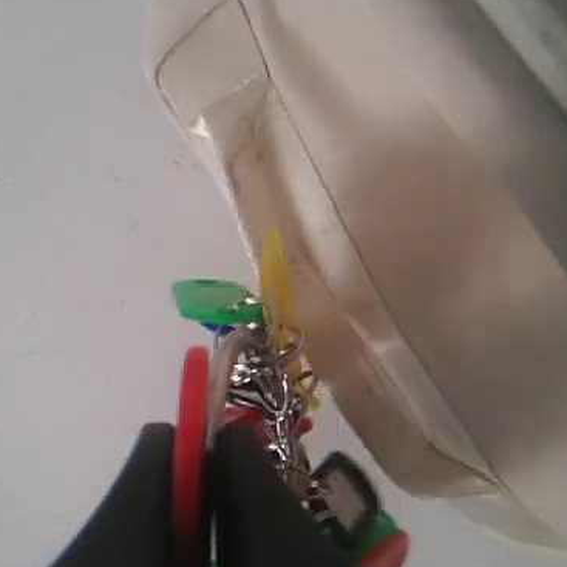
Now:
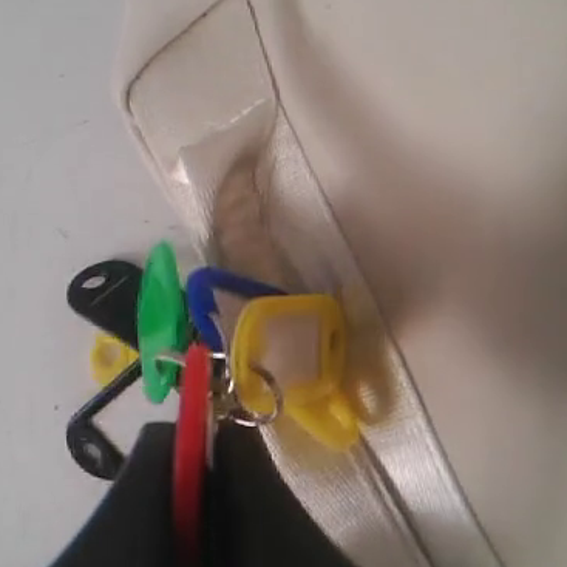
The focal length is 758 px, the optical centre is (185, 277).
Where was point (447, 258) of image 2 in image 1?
[386, 177]
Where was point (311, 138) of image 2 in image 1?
[291, 100]
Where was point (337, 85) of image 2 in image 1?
[307, 61]
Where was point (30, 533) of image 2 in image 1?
[113, 397]
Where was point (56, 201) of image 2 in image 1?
[108, 157]
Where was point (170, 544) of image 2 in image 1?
on the gripper
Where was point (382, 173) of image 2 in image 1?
[341, 122]
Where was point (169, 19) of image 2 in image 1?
[183, 18]
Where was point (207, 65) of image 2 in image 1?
[214, 51]
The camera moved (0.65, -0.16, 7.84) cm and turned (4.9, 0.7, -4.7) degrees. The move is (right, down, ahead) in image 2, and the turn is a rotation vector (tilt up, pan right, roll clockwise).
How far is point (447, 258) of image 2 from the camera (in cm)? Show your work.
Same point in image 1: (386, 177)
Lens distortion: small
With the camera's turn undone = (386, 177) rotated by (-4.9, -0.7, 4.7) degrees = (380, 259)
Parallax in x = 380 - 447 = -67 px
Pixels from centre = 380 - 185 = 195 px
Depth = (focal length * move right - pixels from centre * move ahead) / parallax = (758 * 0.65 - 195 * 7.84) / (-67) = (492.7 - 1528.8) / (-67) = -1036.1 / (-67) = 15.5 cm
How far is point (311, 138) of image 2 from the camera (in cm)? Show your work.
Same point in image 1: (291, 100)
Lens distortion: small
With the camera's turn undone = (291, 100) rotated by (-4.9, -0.7, 4.7) degrees = (291, 176)
Parallax in y = 176 - 138 = 38 px
Pixels from centre = 176 - 277 = -101 px
Depth = (focal length * move down - pixels from centre * move ahead) / parallax = (758 * (-0.16) - (-101) * 7.84) / 38 = (-121.28 - (-791.84)) / 38 = 670.56 / 38 = 17.6 cm
